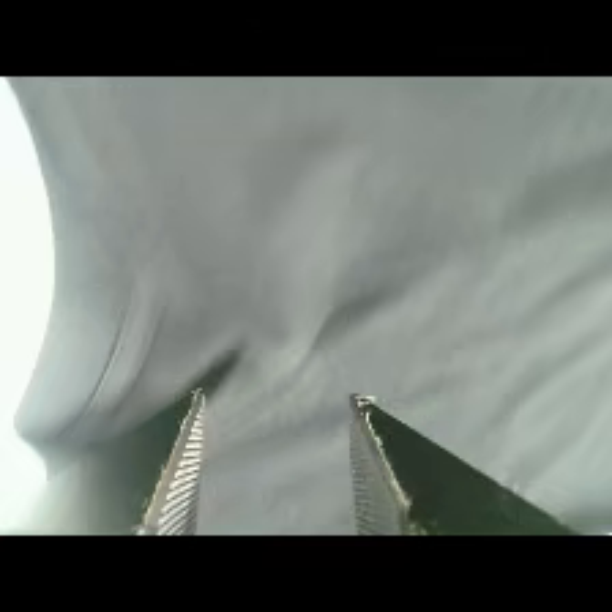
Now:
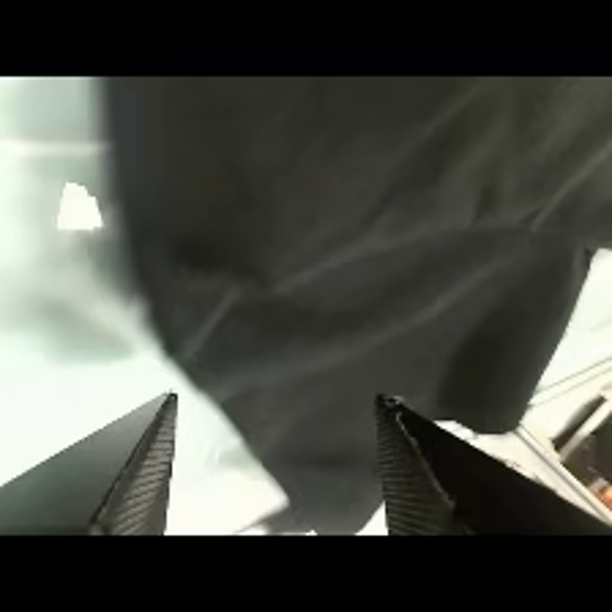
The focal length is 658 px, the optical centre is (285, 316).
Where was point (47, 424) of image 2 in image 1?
out of view
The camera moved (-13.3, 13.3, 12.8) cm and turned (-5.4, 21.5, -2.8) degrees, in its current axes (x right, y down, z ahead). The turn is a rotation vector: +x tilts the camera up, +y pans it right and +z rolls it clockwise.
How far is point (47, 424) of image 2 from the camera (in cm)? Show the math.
In image 1: out of view, so can't triangulate
Estimated depth ≈ 17.1 cm
